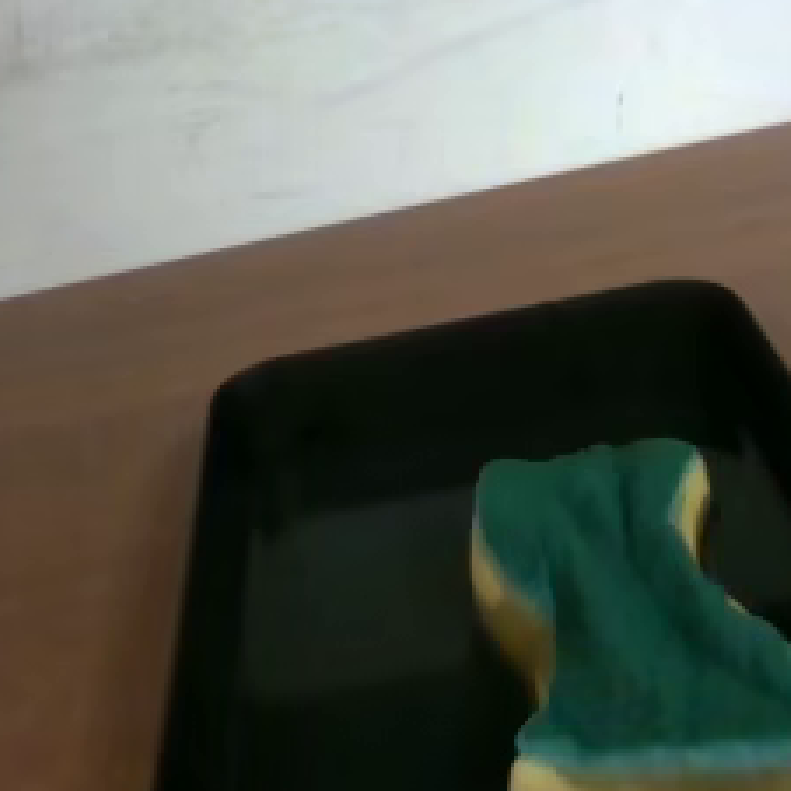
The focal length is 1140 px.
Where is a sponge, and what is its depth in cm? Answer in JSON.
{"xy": [670, 726], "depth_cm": 26.1}
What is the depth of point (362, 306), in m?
0.532
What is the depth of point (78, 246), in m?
0.636
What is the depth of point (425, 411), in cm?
41.5
